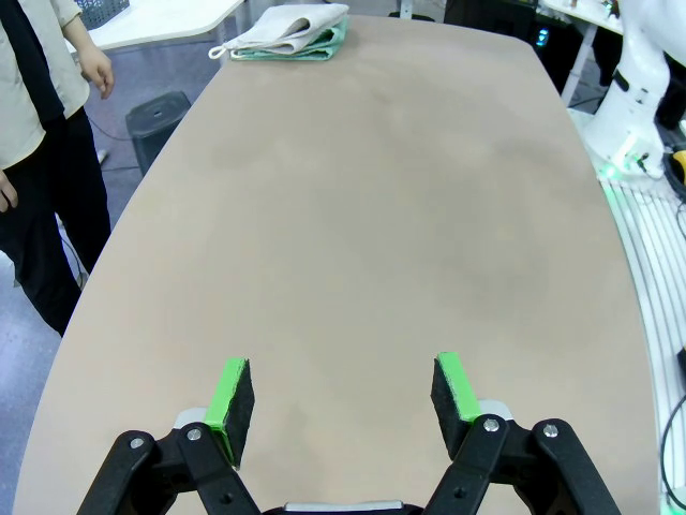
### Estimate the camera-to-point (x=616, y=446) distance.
10.3 in

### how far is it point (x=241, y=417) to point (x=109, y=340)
10.9 in

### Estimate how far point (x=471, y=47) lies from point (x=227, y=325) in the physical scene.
26.8 in

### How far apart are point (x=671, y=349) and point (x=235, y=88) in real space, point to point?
32.1 in

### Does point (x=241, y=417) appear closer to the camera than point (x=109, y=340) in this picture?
yes

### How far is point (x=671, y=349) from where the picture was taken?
17.6 in

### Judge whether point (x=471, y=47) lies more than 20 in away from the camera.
yes

